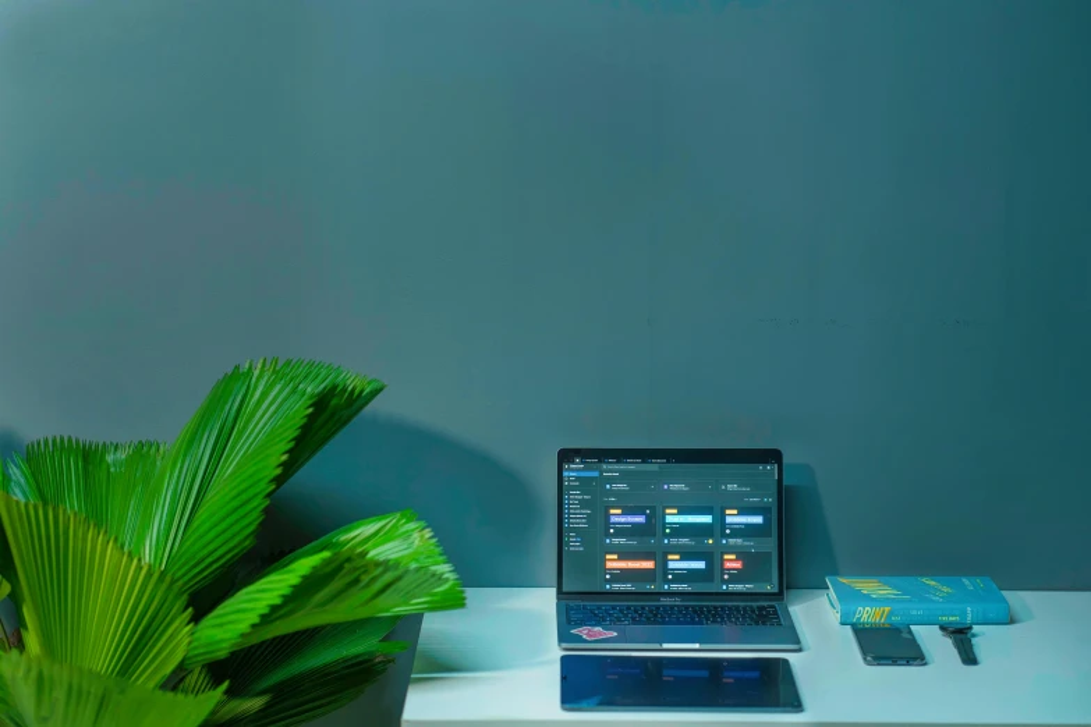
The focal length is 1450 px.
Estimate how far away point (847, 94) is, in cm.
192.0
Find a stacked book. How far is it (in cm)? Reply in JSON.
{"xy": [917, 600], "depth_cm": 185.7}
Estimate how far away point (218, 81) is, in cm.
192.8
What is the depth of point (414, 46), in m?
1.922
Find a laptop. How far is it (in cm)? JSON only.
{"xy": [672, 549], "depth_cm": 191.8}
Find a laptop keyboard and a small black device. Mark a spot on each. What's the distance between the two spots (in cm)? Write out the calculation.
Laptop keyboard: pixel (673, 614), depth ≈ 187.6 cm
Small black device: pixel (677, 683), depth ≈ 171.6 cm
Offset in the image plane ≈ 5.4 cm
Depth offset = 187.6 − 171.6 = 16.0 cm
Straight-line distance = √(offset in the image plane² + depth offset²) = √(5.4² + 16.0²) = 16.9 cm
